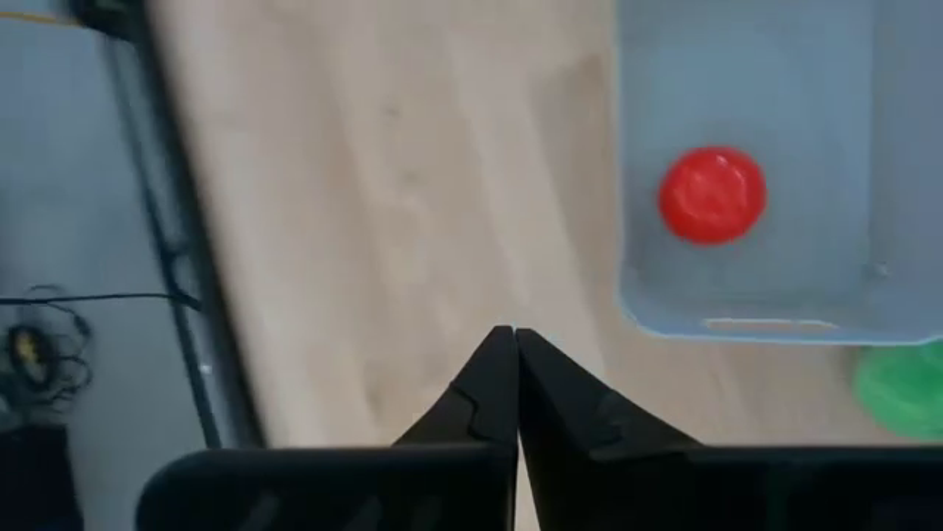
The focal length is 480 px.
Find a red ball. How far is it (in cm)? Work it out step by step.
Position in the image: (712, 196)
Endpoints: (712, 146), (712, 244)
Apparent span = 244 - 146 = 98 px
Actual span ≈ 5.4 cm
Depth = focal length × actual span / apparent span = 480 × 5.4 / 98 = 26.4 cm
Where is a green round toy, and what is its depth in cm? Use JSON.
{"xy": [899, 375], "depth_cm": 25.4}
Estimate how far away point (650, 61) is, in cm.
28.2
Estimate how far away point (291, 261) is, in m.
0.389
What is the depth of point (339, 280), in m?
0.376
